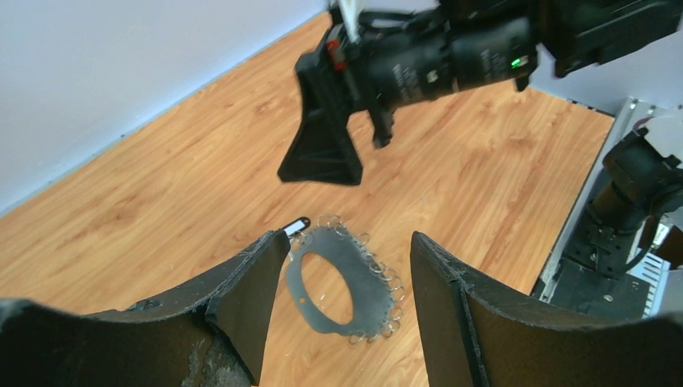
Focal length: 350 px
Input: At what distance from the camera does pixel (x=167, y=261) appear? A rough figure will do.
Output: 49 cm
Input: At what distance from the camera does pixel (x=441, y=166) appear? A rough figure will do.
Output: 58 cm
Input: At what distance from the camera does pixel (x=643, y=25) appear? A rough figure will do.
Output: 20 cm
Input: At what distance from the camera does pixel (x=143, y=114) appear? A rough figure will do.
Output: 67 cm
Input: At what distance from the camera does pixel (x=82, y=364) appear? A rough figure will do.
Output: 4 cm
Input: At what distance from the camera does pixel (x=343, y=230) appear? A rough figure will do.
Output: 51 cm
